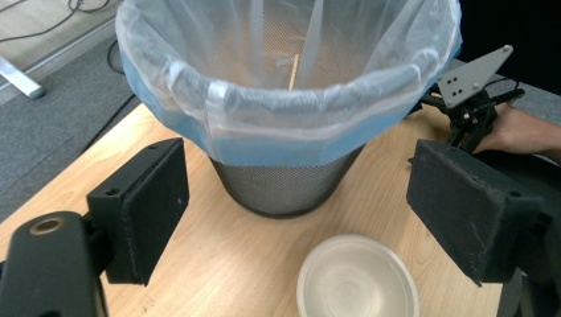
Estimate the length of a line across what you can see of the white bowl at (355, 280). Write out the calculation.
Actual size: about 12.3 cm
Edge pixels: (299, 276), (409, 276)
Size in pixels = 409 - 299 = 110 px
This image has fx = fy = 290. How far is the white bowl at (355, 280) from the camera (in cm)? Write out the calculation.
Depth = focal length * actual size / size in pixels = 290 * 12.3 / 110 = 32.4 cm
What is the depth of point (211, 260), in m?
0.37
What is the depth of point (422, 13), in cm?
21.8
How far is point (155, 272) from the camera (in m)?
0.36
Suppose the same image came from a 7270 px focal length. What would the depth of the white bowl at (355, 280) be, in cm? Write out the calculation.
Depth = focal length * actual size / size in pixels = 7270 * 12.3 / 110 = 812.9 cm
